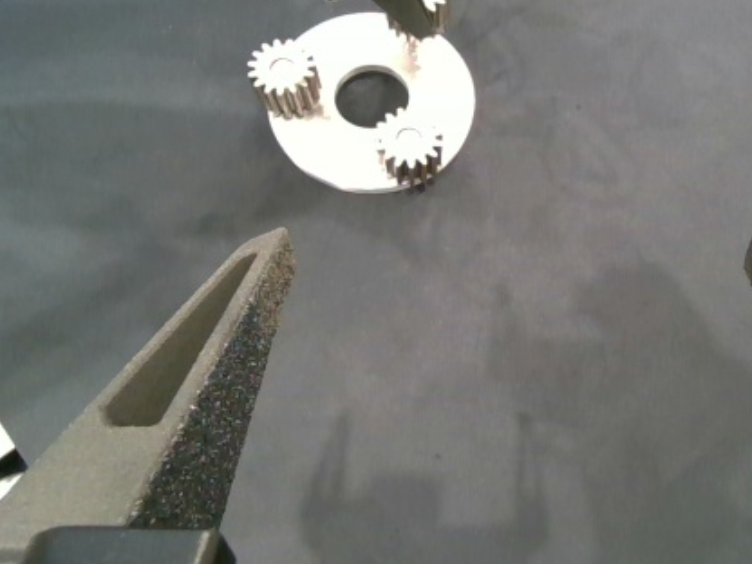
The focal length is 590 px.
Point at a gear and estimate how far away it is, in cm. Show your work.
Location: (282, 67)
Edge pixels: (271, 44), (300, 116)
Apparent span = √((300 − 271)² + (116 − 44)²) = 78 px
Physical span ≈ 4.7 cm
Distance from the camera = focal length × physical span / apparent span = 590 × 4.7 / 78 = 35.6 cm
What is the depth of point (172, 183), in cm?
37.3
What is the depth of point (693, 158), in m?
0.41
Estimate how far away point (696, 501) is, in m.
0.34
